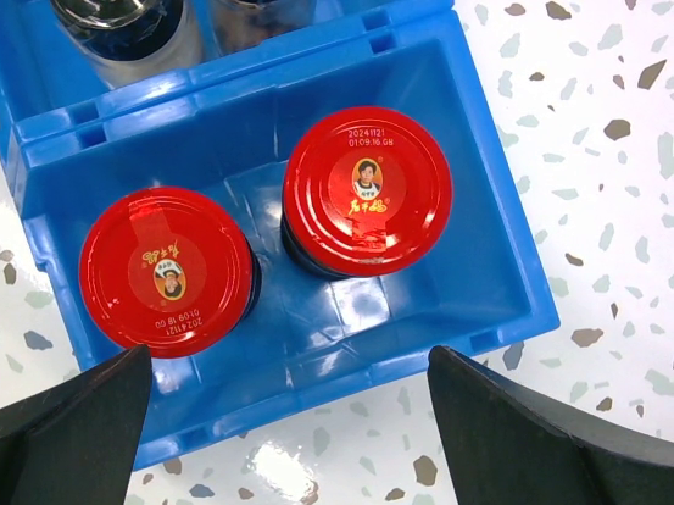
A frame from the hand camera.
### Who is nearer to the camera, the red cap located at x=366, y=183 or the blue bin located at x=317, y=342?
the red cap

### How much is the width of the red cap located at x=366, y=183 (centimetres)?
approx. 6.4 centimetres

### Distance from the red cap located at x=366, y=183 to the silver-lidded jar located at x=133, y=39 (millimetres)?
approx. 127 millimetres

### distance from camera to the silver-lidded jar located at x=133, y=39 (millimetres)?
approx. 213 millimetres

